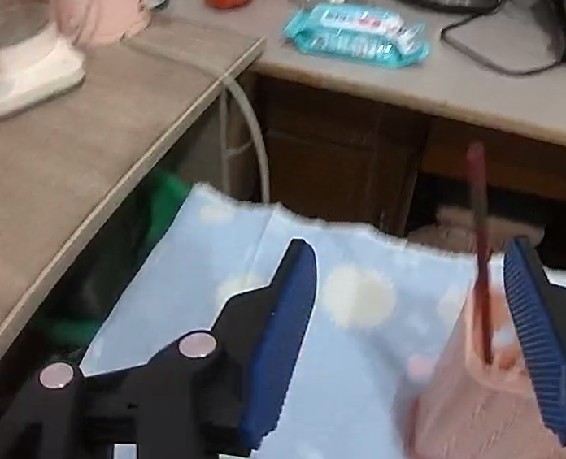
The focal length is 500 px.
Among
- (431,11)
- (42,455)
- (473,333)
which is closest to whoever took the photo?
(42,455)

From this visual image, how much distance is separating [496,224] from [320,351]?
88.0 centimetres

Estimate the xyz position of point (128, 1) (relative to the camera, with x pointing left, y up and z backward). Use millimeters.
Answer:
(219, 283, -592)

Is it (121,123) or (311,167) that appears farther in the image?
(311,167)

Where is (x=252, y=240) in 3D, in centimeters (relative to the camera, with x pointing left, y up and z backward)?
(2.8, -1.0, -45.1)

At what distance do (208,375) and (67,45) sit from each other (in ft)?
1.923

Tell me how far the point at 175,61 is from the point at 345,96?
0.307m

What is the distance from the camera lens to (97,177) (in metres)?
0.437

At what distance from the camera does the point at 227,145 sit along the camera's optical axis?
0.857 metres

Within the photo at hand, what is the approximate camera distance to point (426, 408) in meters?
0.301

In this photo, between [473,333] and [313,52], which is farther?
[313,52]

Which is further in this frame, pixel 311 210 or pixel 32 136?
pixel 311 210

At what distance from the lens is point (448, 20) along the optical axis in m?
0.780

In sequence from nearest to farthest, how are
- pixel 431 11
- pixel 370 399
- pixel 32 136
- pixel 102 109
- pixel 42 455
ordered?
1. pixel 42 455
2. pixel 370 399
3. pixel 32 136
4. pixel 102 109
5. pixel 431 11

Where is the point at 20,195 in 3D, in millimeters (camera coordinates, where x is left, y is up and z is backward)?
(243, 17, -415)

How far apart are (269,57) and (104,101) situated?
0.816 feet

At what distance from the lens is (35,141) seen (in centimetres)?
46.6

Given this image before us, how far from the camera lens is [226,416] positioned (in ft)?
0.248

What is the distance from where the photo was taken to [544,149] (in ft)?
2.275

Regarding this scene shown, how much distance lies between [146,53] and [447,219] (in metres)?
0.787

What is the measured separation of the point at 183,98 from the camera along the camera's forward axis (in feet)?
1.748

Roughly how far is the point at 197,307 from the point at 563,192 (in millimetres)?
647

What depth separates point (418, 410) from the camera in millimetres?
333
